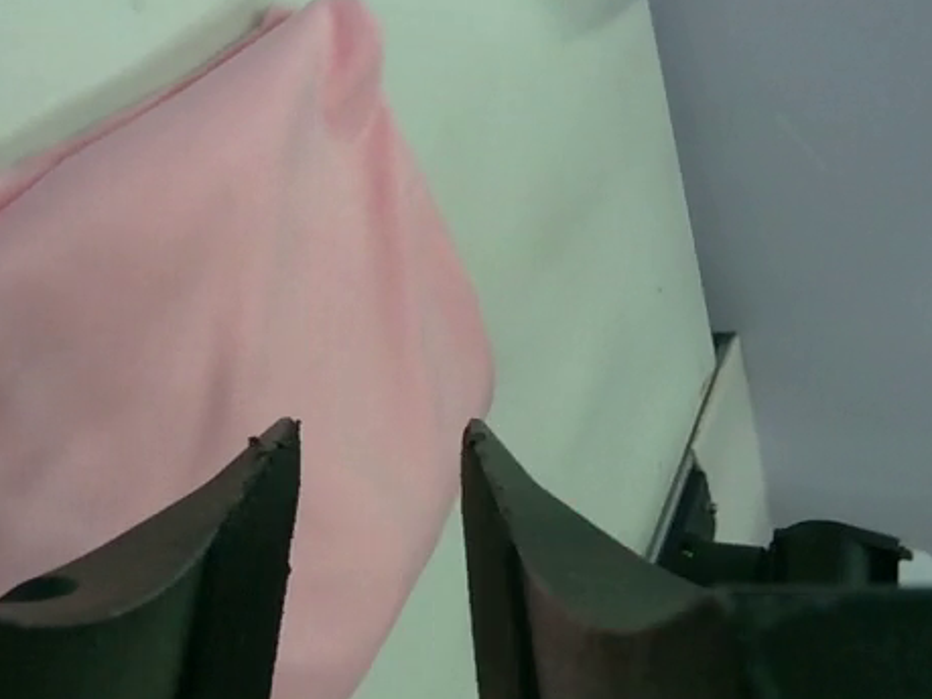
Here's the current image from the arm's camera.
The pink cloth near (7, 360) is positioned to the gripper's left.
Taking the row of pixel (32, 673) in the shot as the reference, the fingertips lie above it.
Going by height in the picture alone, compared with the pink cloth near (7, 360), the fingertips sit lower.
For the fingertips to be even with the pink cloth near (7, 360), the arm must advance 3.0 centimetres.
